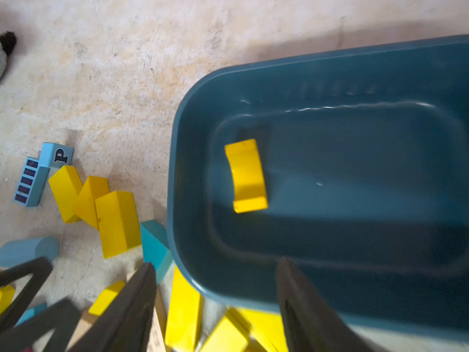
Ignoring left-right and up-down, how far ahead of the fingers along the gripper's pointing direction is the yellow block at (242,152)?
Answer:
4.4 in.
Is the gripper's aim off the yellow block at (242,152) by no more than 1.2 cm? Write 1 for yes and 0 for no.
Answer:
0
